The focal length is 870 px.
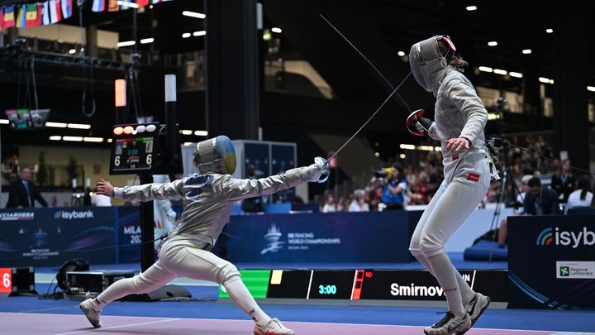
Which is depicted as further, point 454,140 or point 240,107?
point 240,107

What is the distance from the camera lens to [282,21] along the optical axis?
2864 centimetres

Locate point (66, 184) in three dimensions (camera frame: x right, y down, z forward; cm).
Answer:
(-904, 68, 3388)

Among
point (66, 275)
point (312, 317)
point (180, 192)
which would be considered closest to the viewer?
point (180, 192)

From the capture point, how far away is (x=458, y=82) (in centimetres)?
573

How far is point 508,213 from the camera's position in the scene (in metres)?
16.5

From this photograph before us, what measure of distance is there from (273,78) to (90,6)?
1203 centimetres

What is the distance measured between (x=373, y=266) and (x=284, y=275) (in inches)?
175

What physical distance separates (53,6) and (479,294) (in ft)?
50.4

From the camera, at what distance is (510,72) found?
4162 centimetres

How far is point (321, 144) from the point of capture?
33875 mm

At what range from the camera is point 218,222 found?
260 inches

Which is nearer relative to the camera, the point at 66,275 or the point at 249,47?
the point at 66,275

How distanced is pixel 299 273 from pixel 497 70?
3315 centimetres

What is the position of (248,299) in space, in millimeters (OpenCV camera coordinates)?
(-348, 935, 6121)

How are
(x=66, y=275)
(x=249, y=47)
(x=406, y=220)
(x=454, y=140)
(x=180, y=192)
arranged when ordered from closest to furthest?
(x=454, y=140), (x=180, y=192), (x=66, y=275), (x=406, y=220), (x=249, y=47)

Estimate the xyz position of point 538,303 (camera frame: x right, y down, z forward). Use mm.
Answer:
(2271, 1286, 8164)

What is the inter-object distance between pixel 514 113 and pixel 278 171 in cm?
1898

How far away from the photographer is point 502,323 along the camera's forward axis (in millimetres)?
7117

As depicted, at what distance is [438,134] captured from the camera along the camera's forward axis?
5969 mm

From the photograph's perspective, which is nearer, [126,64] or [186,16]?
[126,64]

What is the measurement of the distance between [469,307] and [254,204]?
12.0m

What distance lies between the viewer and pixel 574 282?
799cm
